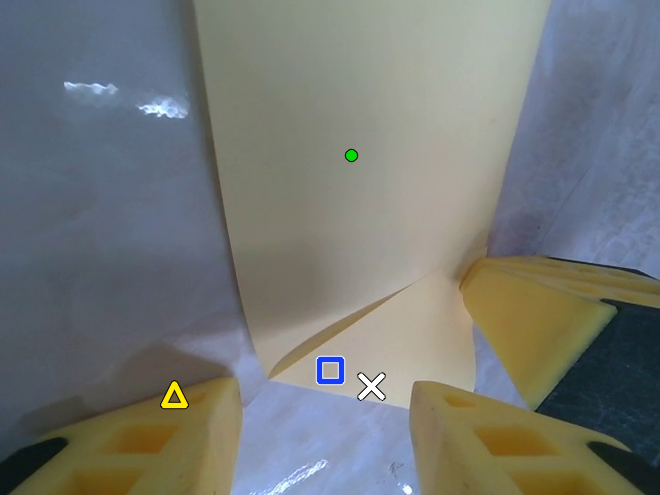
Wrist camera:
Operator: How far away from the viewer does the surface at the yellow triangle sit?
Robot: 8.1 cm
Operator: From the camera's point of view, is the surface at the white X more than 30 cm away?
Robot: no
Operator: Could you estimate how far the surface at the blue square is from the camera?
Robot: 11.5 cm
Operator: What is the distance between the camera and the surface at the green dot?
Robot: 8.9 cm
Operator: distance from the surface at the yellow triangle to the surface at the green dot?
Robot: 6.2 cm
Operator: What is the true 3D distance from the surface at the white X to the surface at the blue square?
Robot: 2.5 cm
